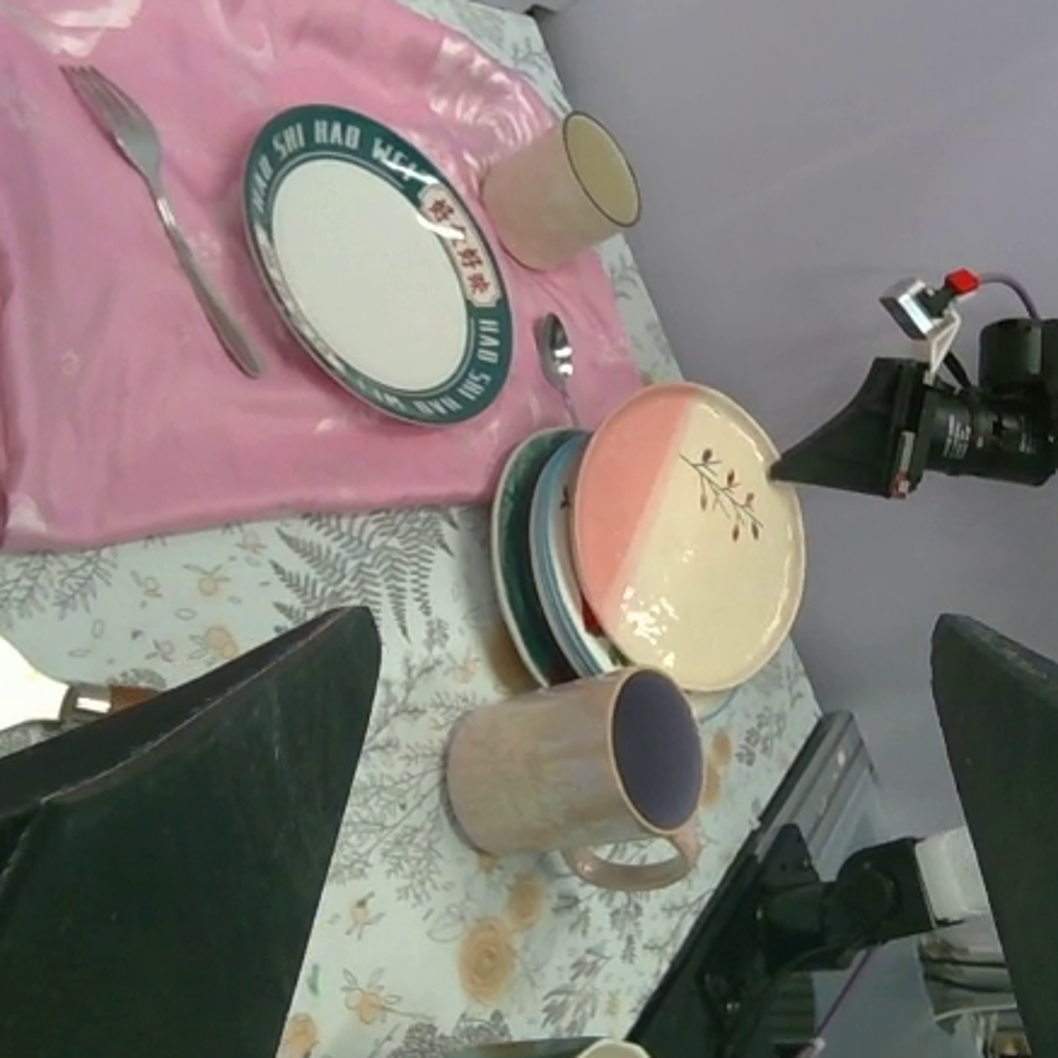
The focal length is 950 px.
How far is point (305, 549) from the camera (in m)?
0.478
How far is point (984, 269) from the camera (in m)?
0.792
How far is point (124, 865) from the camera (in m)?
0.081
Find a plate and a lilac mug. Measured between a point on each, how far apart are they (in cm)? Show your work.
Plate: pixel (380, 274), depth ~ 57.1 cm
Lilac mug: pixel (585, 764), depth ~ 45.8 cm
Offset across the image ~ 29.7 cm
Depth offset = 57.1 - 45.8 = 11.3 cm
Straight-line distance = sqrt(offset across the image**2 + depth offset**2) = sqrt(29.7**2 + 11.3**2) = 31.8 cm
